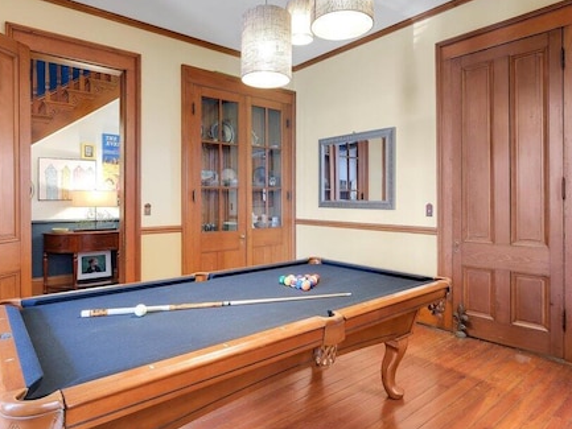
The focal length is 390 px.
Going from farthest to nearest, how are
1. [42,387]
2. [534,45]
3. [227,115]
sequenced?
[227,115], [534,45], [42,387]

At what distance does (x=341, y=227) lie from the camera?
426 centimetres

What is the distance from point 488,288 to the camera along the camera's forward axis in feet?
10.3

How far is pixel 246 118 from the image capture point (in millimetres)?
4373

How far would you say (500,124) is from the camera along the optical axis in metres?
3.01

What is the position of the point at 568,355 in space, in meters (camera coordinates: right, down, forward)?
(1.93, 0.96, 2.75)

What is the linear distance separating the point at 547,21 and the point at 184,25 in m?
3.00

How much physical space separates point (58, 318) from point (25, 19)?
8.68 feet

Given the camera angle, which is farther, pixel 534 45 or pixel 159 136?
pixel 159 136

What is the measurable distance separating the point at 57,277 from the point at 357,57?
15.4ft

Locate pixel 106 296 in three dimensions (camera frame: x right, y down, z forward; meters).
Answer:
(-0.90, 0.41, 1.93)

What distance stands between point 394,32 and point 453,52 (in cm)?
67

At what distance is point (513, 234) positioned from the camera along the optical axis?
2.98 m

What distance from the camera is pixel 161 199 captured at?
376 cm

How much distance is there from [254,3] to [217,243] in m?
2.37

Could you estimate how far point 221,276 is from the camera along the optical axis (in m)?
2.38

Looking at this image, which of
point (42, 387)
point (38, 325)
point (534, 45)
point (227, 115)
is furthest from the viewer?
point (227, 115)

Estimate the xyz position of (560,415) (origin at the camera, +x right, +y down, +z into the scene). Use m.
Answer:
(1.46, 1.06, 2.15)

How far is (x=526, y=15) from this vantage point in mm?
2821

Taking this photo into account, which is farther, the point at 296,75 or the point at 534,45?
the point at 296,75

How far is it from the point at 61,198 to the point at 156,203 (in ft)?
8.57

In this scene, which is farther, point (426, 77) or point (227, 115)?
point (227, 115)

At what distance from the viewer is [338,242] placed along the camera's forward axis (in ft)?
14.1
